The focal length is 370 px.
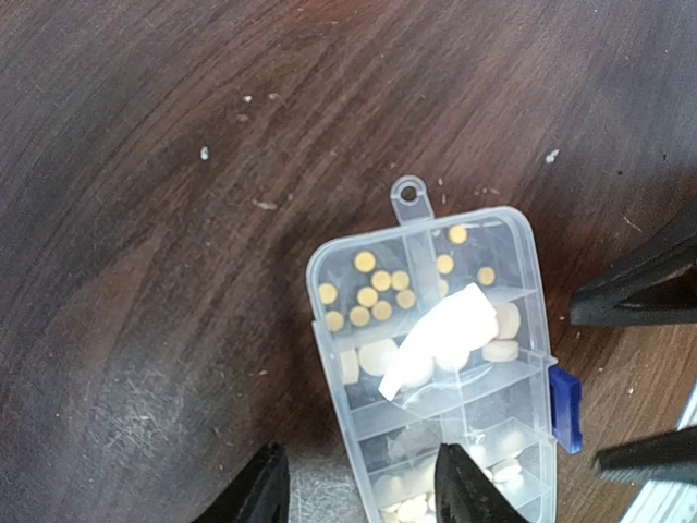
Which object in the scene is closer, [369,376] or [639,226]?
[369,376]

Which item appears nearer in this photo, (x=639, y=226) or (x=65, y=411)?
(x=65, y=411)

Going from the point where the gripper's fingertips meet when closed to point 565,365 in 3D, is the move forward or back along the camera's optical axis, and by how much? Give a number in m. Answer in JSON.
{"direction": "forward", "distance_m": 0.034}

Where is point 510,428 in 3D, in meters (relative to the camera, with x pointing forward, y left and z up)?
(0.112, -0.053, -0.054)

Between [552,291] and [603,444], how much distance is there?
0.286ft

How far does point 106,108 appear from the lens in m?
0.091

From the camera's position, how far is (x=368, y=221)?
10.9 centimetres

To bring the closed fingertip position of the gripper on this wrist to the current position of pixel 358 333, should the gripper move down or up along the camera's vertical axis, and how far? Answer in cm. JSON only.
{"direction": "up", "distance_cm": 3.5}

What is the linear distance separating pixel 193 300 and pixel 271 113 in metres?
0.060

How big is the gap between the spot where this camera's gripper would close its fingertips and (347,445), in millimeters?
6

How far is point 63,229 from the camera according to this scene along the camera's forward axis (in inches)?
3.51

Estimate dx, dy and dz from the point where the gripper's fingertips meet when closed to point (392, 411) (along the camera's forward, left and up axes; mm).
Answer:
(13, -9, 11)

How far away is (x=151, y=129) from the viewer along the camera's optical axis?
3.74 inches

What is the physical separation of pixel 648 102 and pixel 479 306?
0.160 meters

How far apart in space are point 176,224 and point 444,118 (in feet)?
0.303

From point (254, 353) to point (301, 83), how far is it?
84 millimetres

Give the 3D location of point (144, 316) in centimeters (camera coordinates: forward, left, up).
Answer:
(9.6, 6.3, -1.3)

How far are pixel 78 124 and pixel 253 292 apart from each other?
0.270 ft

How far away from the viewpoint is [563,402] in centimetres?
9.5

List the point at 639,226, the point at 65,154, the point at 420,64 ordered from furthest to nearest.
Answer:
1. the point at 639,226
2. the point at 420,64
3. the point at 65,154

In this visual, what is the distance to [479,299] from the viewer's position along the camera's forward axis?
0.363ft

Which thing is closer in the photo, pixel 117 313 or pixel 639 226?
pixel 117 313

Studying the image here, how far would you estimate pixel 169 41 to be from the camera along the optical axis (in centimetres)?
9.5

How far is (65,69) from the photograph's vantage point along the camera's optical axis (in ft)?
0.283

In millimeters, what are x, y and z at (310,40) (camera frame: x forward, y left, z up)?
(105, 16, 77)

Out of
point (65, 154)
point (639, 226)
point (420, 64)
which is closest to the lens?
point (65, 154)

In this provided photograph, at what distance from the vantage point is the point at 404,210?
4.08 inches
